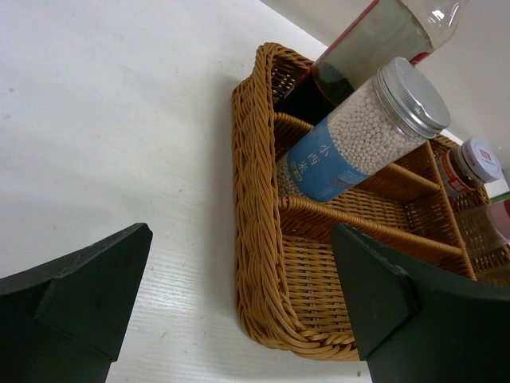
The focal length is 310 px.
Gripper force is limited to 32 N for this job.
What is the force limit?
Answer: The gripper force limit is 32 N.
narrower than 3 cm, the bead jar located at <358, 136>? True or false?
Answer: False.
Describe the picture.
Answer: A brown wicker basket with compartments holds a clear container of pale beads, a bottle of dark liquid and other containers on a white surface, with two dark gripper fingers in front.
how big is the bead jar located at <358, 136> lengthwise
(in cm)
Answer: Roughly 13.6 cm.
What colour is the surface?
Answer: White
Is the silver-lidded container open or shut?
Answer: Shut
